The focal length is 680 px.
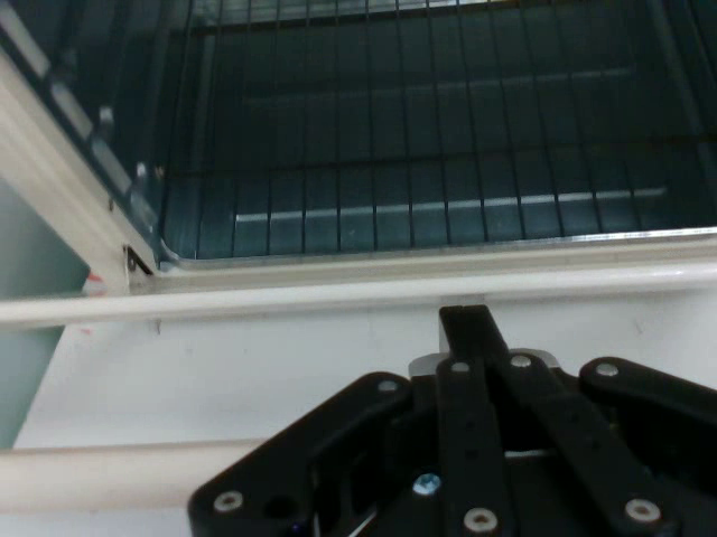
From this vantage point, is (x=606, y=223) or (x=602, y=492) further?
(x=606, y=223)

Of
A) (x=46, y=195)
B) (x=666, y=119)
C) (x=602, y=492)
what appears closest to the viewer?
(x=602, y=492)

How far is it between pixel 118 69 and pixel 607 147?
319 millimetres

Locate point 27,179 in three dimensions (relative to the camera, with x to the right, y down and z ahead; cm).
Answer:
(-16.1, -4.3, 33.2)

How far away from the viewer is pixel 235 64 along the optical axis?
534 mm

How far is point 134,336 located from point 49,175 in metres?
0.156

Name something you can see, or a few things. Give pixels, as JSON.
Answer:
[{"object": "wire rack", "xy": [425, 191]}, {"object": "handle bar", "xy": [101, 472]}]

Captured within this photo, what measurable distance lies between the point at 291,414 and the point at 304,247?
0.109 metres

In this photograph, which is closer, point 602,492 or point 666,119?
point 602,492

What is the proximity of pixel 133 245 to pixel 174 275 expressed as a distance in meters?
0.036

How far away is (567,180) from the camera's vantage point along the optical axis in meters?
0.456

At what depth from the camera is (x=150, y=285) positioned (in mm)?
428

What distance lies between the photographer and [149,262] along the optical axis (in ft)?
1.381

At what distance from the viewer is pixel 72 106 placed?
1.100 ft

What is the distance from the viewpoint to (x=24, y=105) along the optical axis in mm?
296

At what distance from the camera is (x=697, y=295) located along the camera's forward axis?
0.436m

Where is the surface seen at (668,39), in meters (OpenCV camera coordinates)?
(0.228, -0.169, 0.505)

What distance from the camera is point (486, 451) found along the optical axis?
0.363ft
